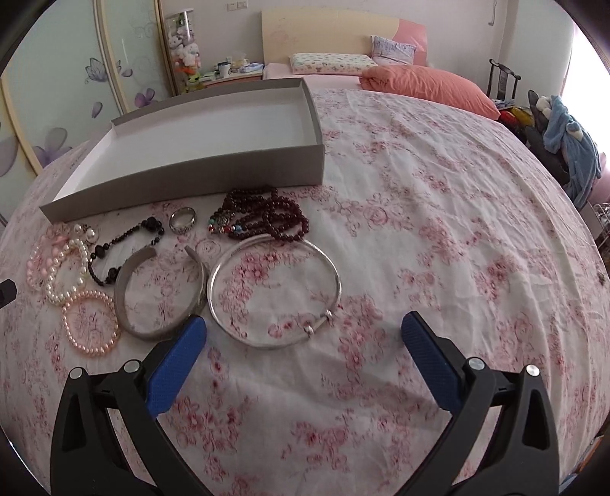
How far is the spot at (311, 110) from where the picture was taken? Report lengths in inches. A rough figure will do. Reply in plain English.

Seen from the camera, the spot at (311, 110) lies at a depth of 8 in.

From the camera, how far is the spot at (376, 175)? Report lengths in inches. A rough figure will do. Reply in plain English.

The spot at (376, 175) lies at roughly 7 in from the camera.

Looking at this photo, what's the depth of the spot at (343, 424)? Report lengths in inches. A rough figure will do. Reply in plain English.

From the viewpoint of this photo, the spot at (343, 424) is 3 in away.

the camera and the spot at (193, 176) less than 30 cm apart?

Yep

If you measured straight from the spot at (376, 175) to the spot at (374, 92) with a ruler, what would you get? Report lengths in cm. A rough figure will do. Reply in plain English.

A string stretched from the spot at (376, 175) to the spot at (374, 92) would measure 25 cm.

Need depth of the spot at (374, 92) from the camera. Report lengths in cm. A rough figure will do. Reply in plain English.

Looking through the camera, the spot at (374, 92) is about 32 cm away.

